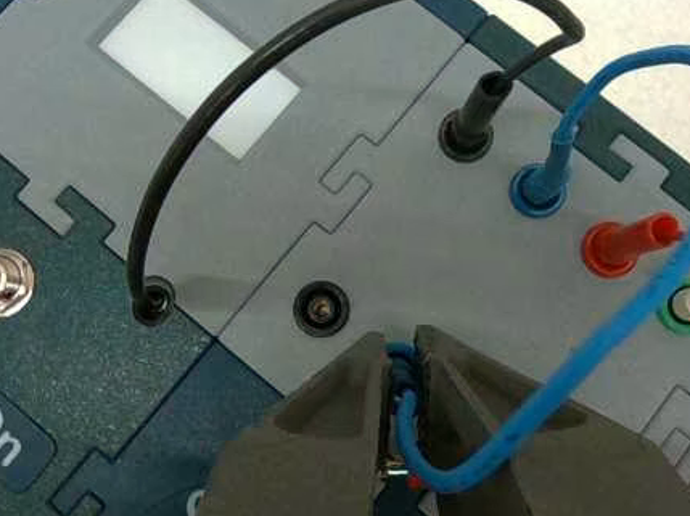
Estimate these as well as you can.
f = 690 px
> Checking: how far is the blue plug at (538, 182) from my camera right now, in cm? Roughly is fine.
16 centimetres.
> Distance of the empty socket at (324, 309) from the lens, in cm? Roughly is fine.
17 centimetres.
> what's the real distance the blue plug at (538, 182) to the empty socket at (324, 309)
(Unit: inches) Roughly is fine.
2 inches.
